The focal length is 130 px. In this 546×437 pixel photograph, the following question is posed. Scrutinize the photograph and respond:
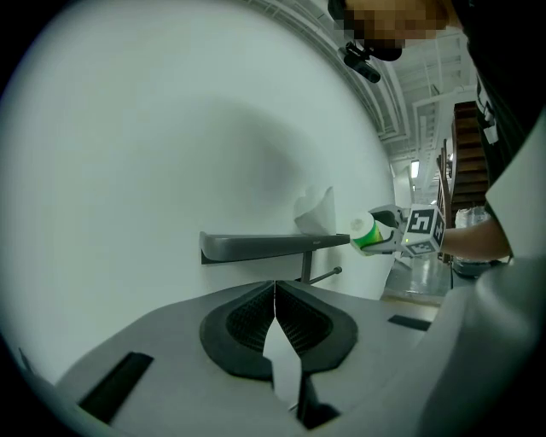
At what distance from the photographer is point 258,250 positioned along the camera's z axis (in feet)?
0.422

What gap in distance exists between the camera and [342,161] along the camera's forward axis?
1.576 feet

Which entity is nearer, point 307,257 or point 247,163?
point 307,257

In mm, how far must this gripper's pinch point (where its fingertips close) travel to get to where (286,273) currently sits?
182

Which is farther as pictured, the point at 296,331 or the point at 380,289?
the point at 380,289

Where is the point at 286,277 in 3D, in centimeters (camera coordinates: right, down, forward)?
(2.8, 13.6, 27.7)

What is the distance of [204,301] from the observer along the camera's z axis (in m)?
0.063

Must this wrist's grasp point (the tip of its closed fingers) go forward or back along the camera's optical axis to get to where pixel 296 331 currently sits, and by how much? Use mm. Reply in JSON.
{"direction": "back", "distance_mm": 37}

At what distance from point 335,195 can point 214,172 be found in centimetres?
38.9

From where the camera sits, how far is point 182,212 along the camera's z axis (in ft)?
0.550

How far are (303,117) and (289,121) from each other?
84 mm

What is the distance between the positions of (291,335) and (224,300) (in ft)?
0.198

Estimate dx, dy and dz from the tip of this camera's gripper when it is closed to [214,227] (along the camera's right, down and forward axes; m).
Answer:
(-0.102, -0.038, 0.084)

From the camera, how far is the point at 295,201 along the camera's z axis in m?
0.304

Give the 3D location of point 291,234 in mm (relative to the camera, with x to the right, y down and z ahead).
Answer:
(40, 37, 292)

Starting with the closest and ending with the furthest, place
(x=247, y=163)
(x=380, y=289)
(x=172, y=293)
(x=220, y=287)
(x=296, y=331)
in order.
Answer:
(x=296, y=331) < (x=172, y=293) < (x=220, y=287) < (x=247, y=163) < (x=380, y=289)

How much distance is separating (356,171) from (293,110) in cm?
45.3

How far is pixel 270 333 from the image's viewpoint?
0.249 meters

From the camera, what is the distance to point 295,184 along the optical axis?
1.001 feet

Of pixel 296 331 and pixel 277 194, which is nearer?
pixel 296 331

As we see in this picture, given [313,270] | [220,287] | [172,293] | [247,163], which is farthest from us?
[313,270]

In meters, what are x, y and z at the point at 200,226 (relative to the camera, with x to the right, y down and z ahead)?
(-0.112, 0.013, 0.182)

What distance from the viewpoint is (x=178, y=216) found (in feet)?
0.538

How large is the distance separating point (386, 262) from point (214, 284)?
177.0 cm

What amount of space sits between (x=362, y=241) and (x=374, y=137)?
1.659m

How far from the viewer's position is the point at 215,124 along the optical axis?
0.194 metres

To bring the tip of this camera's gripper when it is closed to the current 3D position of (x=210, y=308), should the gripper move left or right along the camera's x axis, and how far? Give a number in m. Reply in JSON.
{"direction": "left", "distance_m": 0.042}
